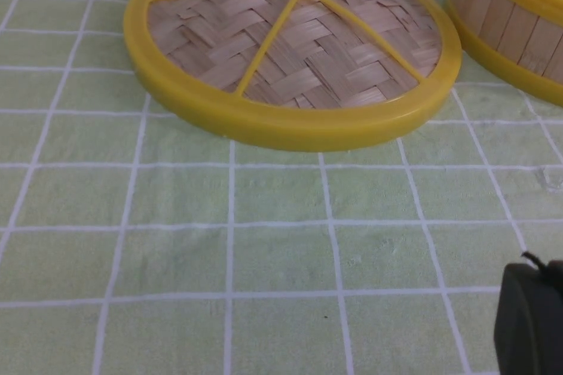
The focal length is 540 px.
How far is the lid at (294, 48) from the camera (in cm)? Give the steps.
Physical span ≈ 21.1 cm
Edges: (126, 31), (459, 66)
Span in the image = √((459 − 126)² + (66 − 31)²) = 335 px
Depth = focal length × physical span ÷ span in the image = 540 × 21.1 ÷ 335 = 34.0 cm
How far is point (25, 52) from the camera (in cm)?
32.5
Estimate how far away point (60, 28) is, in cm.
34.6
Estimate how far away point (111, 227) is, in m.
0.248
